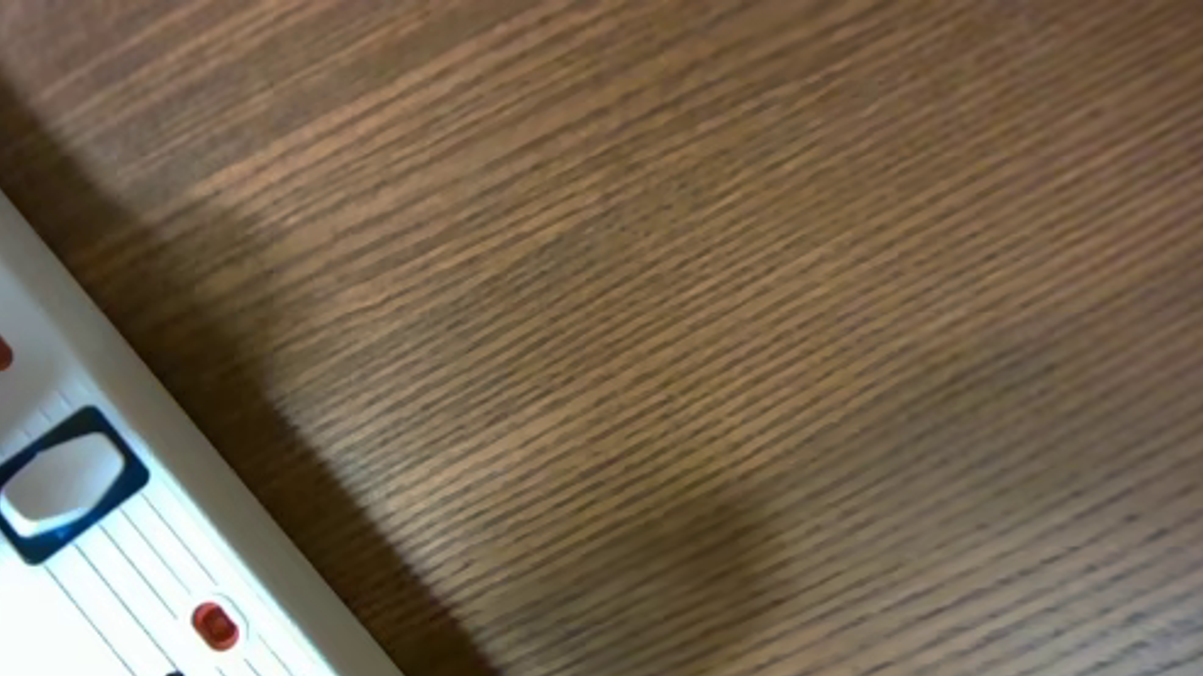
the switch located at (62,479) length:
1.8 cm.
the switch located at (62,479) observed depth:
11.6 cm.
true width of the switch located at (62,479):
1.1 cm.
